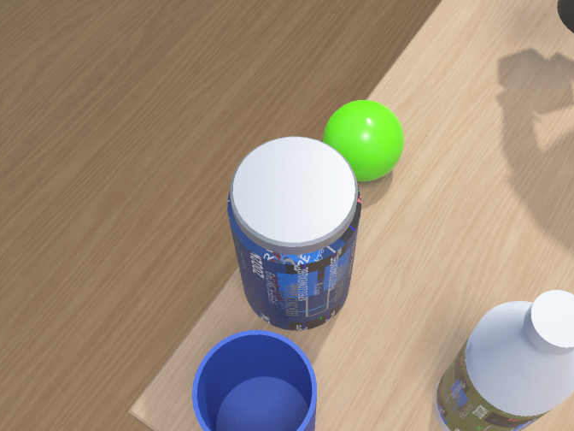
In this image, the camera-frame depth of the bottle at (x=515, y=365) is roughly 36.0 cm.
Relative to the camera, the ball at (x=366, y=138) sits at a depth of 54.3 cm.
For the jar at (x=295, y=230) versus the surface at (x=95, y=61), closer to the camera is the jar at (x=295, y=230).
